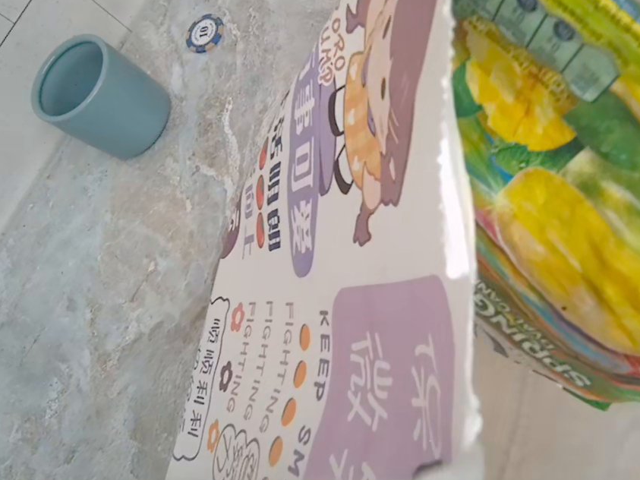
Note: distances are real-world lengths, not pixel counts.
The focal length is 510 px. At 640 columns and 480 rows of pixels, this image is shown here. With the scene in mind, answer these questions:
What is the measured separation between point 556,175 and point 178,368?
1.161 feet

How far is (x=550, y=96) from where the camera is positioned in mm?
117

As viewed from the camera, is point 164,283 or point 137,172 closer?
point 164,283

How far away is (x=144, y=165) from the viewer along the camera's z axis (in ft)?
1.647

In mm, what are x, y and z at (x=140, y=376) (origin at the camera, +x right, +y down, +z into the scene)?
(-127, 93, 439)

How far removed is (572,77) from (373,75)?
4.8cm

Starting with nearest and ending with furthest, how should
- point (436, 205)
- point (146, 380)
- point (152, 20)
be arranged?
point (436, 205) < point (146, 380) < point (152, 20)

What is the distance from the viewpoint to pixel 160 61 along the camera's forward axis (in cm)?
53.4

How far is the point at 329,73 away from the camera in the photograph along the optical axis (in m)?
0.156

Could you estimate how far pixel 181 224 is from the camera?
0.463 metres

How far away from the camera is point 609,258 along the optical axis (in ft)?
0.414

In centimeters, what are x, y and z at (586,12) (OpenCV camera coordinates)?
(5.8, -4.6, 9.8)

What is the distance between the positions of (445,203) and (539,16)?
0.054 m

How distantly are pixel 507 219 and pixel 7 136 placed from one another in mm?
556

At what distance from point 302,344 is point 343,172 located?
0.046 m

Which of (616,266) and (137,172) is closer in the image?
(616,266)

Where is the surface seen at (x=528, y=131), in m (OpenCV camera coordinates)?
(0.056, -0.027, 0.128)

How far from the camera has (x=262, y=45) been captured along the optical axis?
480mm

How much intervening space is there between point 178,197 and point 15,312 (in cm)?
17.1

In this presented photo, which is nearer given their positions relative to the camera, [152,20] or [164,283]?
[164,283]

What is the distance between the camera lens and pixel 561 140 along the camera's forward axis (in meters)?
0.122

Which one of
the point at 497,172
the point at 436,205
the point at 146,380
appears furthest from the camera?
the point at 146,380

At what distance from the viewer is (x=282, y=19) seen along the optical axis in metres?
0.479
